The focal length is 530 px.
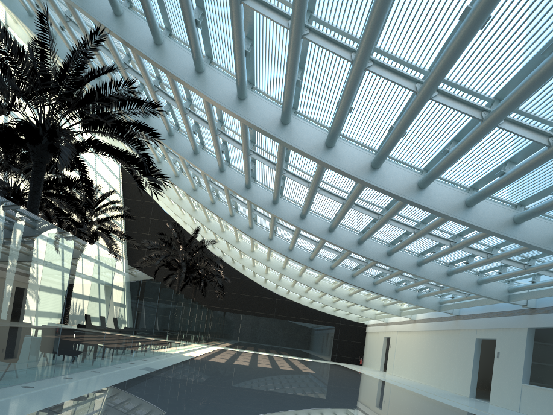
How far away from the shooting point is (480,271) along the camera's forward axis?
16.0 meters

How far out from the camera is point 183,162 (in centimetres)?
1915

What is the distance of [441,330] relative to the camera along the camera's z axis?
23.6m

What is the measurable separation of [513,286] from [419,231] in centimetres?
485

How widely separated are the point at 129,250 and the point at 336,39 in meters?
35.8

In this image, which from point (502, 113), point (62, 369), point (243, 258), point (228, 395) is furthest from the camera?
point (243, 258)

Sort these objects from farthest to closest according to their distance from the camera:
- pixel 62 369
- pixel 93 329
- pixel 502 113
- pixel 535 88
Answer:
pixel 93 329
pixel 62 369
pixel 502 113
pixel 535 88

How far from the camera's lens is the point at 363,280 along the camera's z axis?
2198 cm

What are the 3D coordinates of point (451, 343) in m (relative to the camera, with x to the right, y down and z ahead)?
(7.53, 5.77, 22.03)

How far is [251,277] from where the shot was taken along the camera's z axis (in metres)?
40.0

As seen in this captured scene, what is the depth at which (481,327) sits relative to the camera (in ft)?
63.2

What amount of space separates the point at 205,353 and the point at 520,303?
641 inches

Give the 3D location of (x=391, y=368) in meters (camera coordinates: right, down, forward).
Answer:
(6.96, 9.66, 30.78)

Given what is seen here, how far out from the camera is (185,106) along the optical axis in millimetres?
13784

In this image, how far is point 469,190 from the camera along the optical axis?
1043cm

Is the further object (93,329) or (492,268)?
(492,268)

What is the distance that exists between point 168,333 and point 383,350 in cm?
1794

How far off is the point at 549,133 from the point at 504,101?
101 cm

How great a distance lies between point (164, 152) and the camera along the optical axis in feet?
65.2

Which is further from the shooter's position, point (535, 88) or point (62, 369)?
point (62, 369)

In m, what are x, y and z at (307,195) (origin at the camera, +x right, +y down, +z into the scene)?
(0.81, -0.28, 13.94)

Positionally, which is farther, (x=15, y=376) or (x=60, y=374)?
(x=60, y=374)

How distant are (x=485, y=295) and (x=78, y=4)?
1303cm
